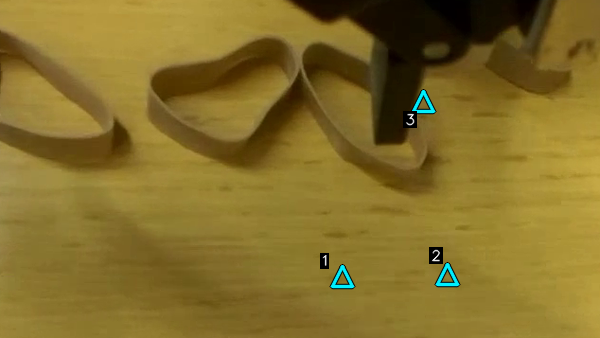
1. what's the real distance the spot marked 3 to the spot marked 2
About 6.0 centimeters.
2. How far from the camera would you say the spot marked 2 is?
About 21.6 centimeters.
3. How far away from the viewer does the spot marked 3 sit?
About 23.7 centimeters.
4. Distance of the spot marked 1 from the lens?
About 21.0 centimeters.
